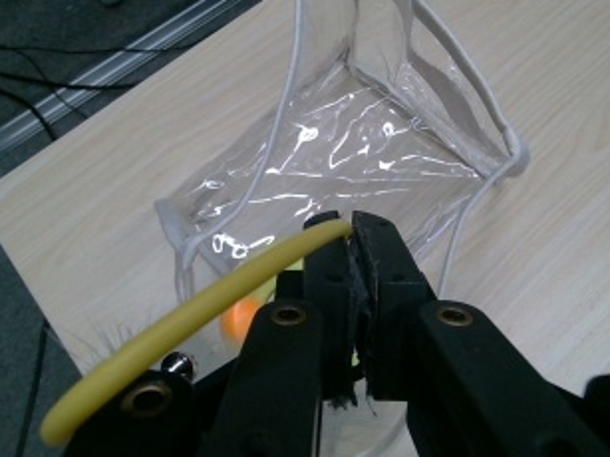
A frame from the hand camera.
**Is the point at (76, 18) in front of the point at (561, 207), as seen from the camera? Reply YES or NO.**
NO

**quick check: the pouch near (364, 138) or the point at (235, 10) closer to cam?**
the pouch near (364, 138)

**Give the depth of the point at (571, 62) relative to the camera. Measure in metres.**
0.443 metres

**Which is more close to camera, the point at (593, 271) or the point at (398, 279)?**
the point at (398, 279)

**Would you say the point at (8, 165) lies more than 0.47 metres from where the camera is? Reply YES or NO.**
YES

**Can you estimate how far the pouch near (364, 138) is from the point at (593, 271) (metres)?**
0.240 metres

